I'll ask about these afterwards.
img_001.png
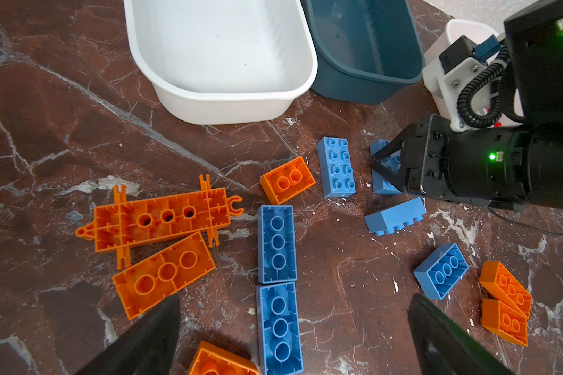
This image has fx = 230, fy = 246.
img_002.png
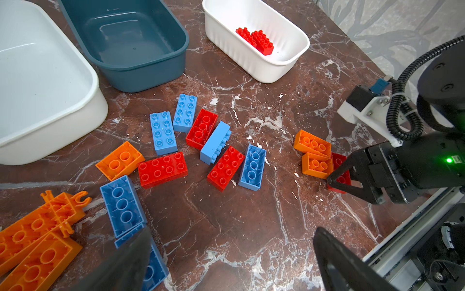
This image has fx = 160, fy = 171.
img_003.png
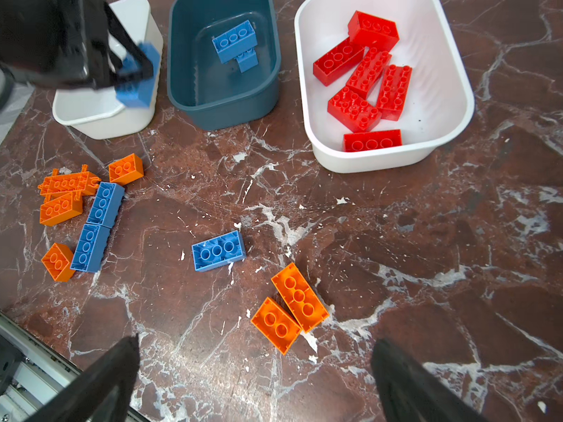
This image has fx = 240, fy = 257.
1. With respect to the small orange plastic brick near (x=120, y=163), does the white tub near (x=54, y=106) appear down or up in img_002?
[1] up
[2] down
[1]
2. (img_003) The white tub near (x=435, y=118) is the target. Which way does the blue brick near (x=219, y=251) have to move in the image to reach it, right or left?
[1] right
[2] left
[1]
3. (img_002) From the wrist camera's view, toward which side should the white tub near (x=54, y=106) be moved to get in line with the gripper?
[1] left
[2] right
[2]
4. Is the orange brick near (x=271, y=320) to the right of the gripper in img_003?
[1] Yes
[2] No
[1]
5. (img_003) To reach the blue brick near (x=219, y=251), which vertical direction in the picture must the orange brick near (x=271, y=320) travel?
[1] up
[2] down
[1]
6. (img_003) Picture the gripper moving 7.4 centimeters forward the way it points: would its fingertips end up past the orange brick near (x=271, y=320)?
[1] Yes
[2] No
[2]
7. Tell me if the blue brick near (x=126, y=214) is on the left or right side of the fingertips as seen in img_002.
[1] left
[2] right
[1]
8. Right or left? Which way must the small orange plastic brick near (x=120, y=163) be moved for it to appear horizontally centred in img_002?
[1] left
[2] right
[2]
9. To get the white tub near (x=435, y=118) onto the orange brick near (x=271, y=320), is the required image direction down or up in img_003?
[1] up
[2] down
[2]
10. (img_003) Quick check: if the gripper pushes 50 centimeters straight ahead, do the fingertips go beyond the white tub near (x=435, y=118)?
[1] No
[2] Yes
[2]
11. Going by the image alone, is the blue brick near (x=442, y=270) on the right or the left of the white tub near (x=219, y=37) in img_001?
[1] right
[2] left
[1]
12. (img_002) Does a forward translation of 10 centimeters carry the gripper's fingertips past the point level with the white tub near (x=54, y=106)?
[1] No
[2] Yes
[1]
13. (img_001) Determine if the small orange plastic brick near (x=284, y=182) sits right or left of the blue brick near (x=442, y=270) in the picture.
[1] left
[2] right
[1]
